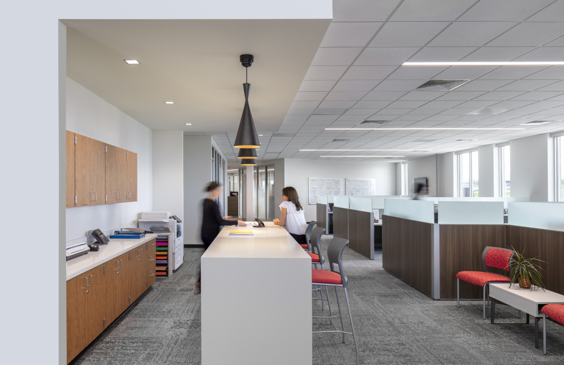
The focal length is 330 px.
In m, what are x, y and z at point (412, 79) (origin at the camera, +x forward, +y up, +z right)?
(4.30, 1.32, 1.68)

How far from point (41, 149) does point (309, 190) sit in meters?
13.1

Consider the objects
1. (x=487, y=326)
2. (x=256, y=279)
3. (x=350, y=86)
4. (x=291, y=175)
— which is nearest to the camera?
(x=256, y=279)

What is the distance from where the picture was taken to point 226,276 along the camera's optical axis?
2488 millimetres

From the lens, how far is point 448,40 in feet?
10.4

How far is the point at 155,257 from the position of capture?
538 centimetres

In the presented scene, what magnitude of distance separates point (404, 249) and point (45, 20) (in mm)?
5281

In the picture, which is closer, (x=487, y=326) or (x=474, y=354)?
(x=474, y=354)

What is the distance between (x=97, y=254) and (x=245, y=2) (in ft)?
9.45

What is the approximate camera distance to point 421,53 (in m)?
3.49

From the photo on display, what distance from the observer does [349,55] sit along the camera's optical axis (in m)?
3.53

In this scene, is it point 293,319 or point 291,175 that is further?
point 291,175

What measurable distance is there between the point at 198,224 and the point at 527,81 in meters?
6.67

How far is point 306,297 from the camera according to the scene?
8.25 feet

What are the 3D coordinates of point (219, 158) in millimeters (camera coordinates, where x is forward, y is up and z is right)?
(11156, 792, -2105)

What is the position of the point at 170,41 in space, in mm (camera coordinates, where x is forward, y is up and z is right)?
(2572, 1085, -859)

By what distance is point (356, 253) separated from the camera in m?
8.04

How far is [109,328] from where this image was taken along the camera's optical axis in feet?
11.6

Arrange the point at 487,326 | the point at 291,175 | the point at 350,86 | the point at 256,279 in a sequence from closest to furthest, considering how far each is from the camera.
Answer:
the point at 256,279
the point at 487,326
the point at 350,86
the point at 291,175

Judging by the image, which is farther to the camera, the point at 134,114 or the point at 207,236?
the point at 134,114

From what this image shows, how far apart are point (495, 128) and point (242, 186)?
1306 cm

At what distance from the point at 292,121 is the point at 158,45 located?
4.41 meters

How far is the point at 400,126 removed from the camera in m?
7.46
